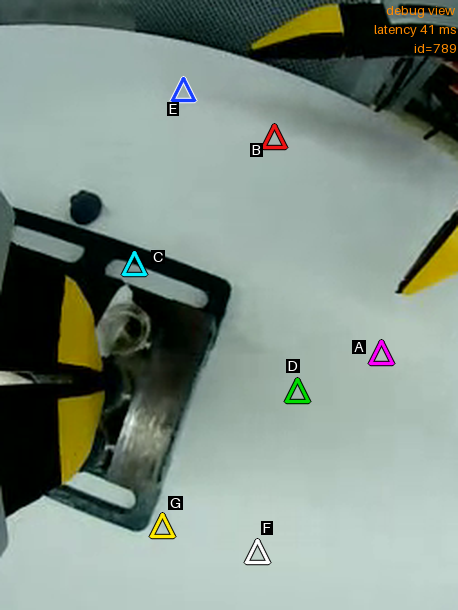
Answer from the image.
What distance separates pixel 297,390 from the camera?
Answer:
It's about 7.8in away.
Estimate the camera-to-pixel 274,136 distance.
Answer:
Somewhere near 9.4in.
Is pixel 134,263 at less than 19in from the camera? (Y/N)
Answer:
Y
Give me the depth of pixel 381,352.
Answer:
Depth: 8.2in.
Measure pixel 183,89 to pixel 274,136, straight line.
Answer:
That's roughly 2.9in.
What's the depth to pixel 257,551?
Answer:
Around 6.8in.
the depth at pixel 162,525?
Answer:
Depth: 6.7in.
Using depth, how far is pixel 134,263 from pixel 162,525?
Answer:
Just about 5.4in.
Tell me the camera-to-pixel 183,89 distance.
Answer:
Roughly 9.5in from the viewpoint.
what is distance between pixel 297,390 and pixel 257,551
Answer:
approx 3.6in
